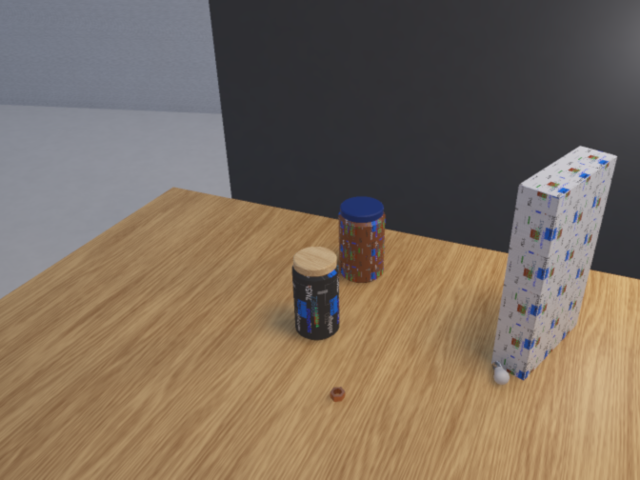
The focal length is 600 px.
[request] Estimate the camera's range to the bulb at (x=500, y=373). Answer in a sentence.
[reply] The depth of the bulb at (x=500, y=373) is 34.1 inches.
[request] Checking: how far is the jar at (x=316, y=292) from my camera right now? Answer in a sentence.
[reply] Relative to the camera, the jar at (x=316, y=292) sits at a depth of 36.4 inches.
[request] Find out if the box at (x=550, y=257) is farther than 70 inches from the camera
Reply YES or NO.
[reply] NO
